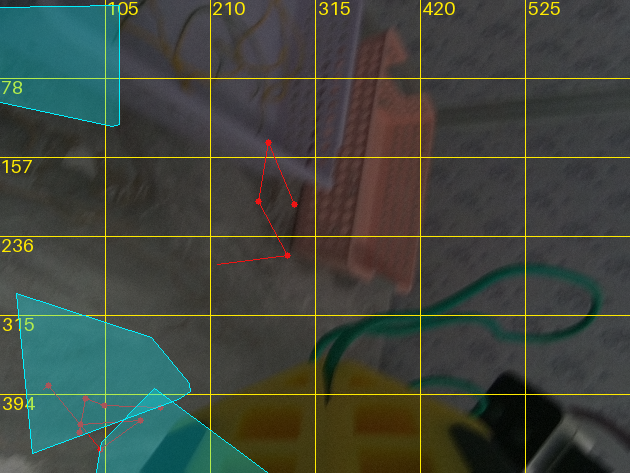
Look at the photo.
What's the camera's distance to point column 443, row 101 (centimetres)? Roughly 82.2 cm
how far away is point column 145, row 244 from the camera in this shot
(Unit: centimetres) Roughly 29.3 cm
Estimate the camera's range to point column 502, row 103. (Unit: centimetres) Roughly 77.1 cm
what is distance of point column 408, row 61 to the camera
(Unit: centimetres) Roughly 51.0 cm
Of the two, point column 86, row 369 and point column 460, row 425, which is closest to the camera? Point column 460, row 425
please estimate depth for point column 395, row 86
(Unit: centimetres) Roughly 54.9 cm
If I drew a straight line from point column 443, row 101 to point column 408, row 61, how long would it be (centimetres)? Roughly 34.8 cm
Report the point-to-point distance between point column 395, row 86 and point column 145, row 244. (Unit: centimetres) Roughly 41.5 cm
